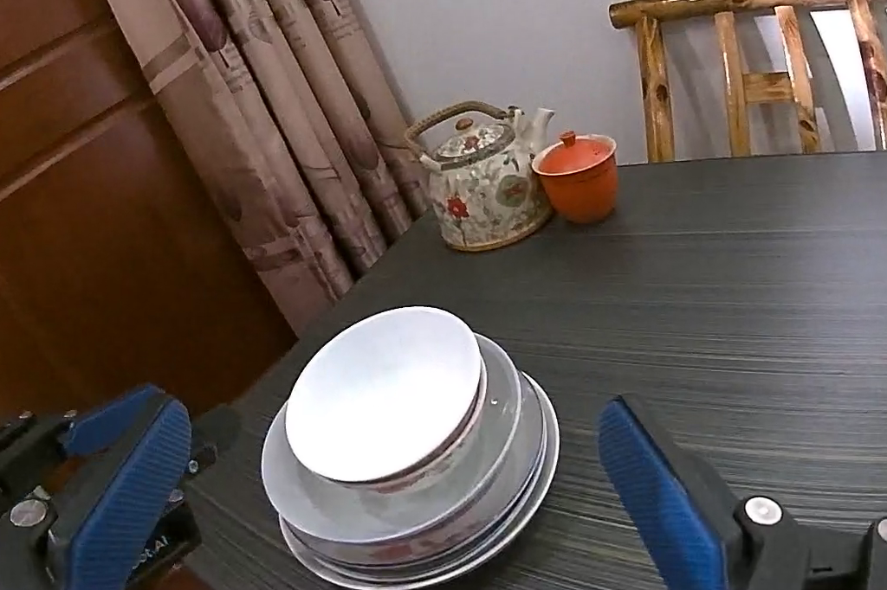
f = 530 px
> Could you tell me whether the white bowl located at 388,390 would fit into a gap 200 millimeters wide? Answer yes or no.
Yes.
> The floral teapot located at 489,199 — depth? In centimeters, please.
53 centimeters.
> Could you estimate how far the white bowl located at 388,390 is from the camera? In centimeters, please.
27 centimeters.
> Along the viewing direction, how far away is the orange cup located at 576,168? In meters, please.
0.48 meters.
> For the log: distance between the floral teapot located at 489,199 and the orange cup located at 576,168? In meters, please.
0.09 meters.
